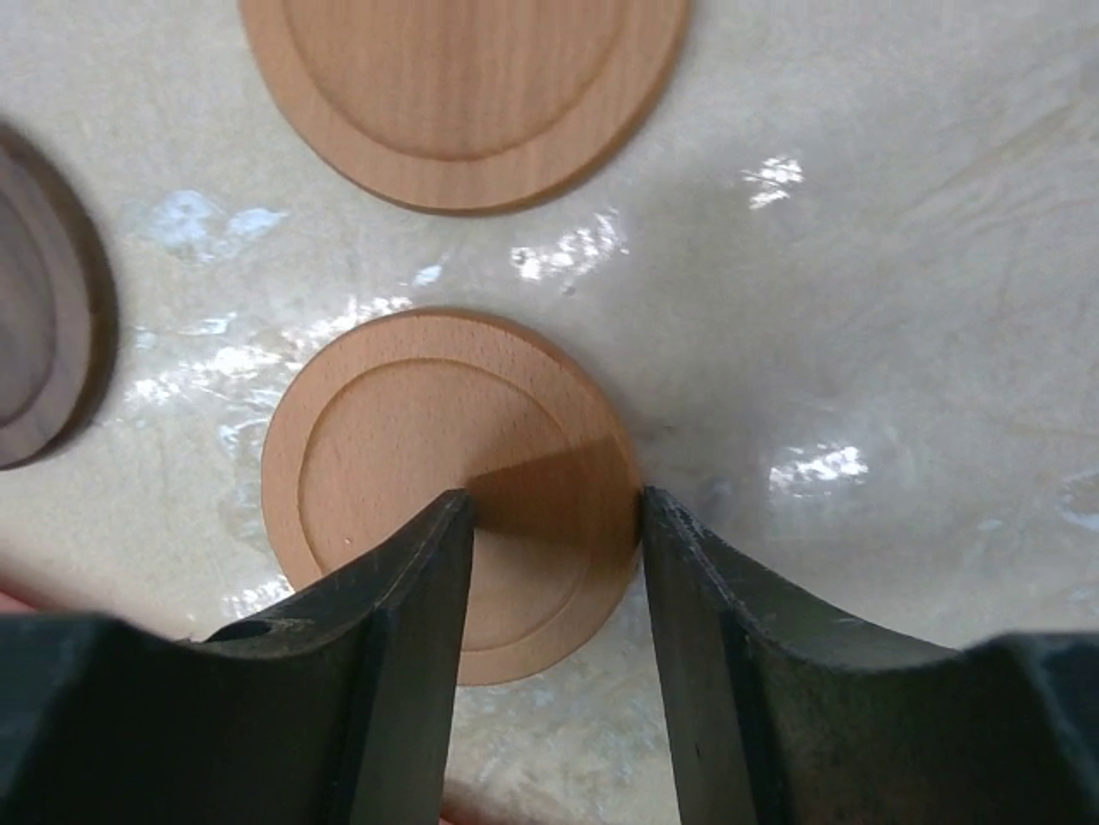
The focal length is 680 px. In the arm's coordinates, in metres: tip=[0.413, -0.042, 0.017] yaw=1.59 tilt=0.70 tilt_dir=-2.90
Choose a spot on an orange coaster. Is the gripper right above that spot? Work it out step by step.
Orange coaster: pixel (430, 403)
Where the gripper would land: (557, 503)
Offset right in the picture: about -0.028 m
Offset up in the picture: about 0.022 m
Picture right, in the arm's axes = (cos(yaw), sin(yaw)) = (cos(1.59), sin(1.59)) = (-0.019, 1.000)
Picture up, in the arm's axes = (-sin(yaw), cos(yaw)) = (-1.000, -0.019)
Move = offset right * picture right + offset up * picture up = -0.028 * (-0.019, 1.000) + 0.022 * (-1.000, -0.019) = (-0.021, -0.028) m
Target = tip + move = (0.413, -0.042) + (-0.021, -0.028) = (0.392, -0.070) m
Distance to move = sqrt((-0.021)^2 + (-0.028)^2) = 0.035 m
Lined up (within 0.02 m)? 0.035 >= 0.02, so no
